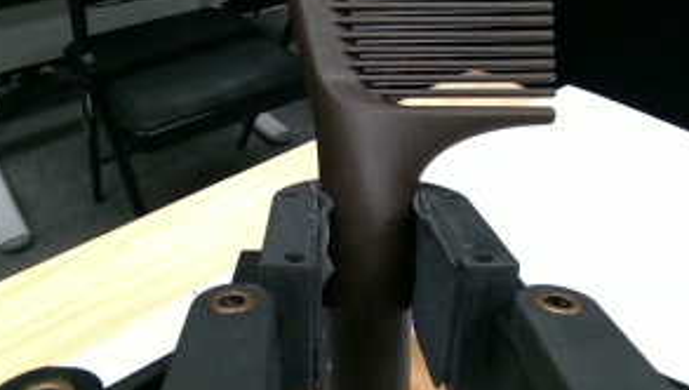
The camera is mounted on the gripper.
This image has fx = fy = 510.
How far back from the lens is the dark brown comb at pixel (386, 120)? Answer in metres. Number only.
0.099
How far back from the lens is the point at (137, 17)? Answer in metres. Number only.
1.184
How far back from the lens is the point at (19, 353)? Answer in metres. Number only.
0.264
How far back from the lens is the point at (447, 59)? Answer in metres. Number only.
0.103
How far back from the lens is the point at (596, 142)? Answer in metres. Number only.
0.416
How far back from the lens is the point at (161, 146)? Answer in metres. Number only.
0.876
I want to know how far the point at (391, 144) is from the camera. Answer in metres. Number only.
0.099
